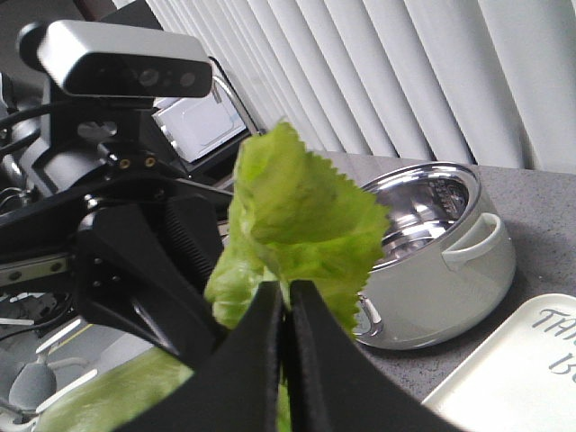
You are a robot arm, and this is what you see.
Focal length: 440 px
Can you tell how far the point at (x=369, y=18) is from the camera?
Around 87.2 cm.
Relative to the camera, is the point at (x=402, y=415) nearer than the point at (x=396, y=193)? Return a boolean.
True
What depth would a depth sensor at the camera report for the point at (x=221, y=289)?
Around 15.1 cm.
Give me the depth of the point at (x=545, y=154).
Around 68.3 cm.
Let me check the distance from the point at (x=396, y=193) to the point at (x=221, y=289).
Around 52.4 cm.
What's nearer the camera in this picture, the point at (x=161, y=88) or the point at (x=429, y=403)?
The point at (x=161, y=88).
